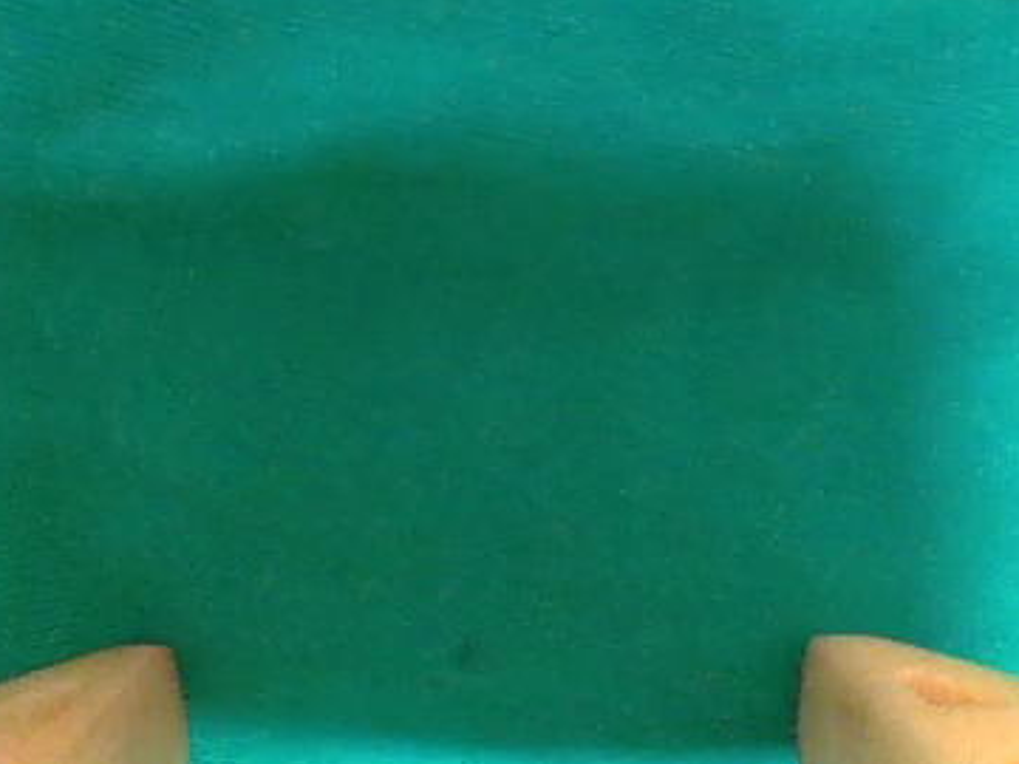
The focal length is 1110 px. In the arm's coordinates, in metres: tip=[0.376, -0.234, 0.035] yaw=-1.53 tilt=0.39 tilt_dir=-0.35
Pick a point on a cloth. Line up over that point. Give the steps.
Cloth: at (476, 174)
Going straight down, the gripper lands at: (489, 682)
Error right in the image ≈ -0.001 m
Error up in the image ≈ 0.043 m
Image right, in the arm's axes = (cos(yaw), sin(yaw)) = (cos(-1.53), sin(-1.53)) = (0.041, -0.999)
Image up, in the arm's axes = (-sin(yaw), cos(yaw)) = (0.999, 0.041)
Move = error right · image right + error up · image up = -0.001 · (0.041, -0.999) + 0.043 · (0.999, 0.041) = (0.043, 0.003) m
New position = tip + move = (0.376, -0.234) + (0.043, 0.003) = (0.419, -0.231) m
Length of the move = √(0.043² + 0.003²) = 0.043 m
Lined up before moving (within 0.02 m)? 0.043 ≥ 0.02, so no
